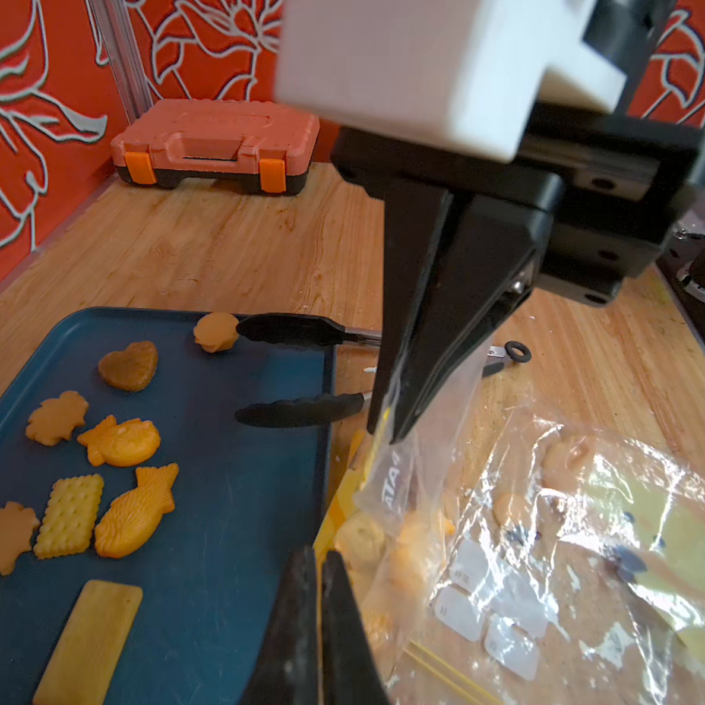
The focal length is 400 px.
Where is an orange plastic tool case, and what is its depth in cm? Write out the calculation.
Location: (248, 142)
Edge pixels: (113, 138), (312, 150)
Apparent size = √((312 - 113)² + (150 - 138)²) = 199 px
Actual size ≈ 27.7 cm
Depth = focal length · actual size / apparent size = 400 · 27.7 / 199 = 55.7 cm
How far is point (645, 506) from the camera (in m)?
0.27
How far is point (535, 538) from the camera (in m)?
0.26
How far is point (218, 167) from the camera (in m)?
0.55
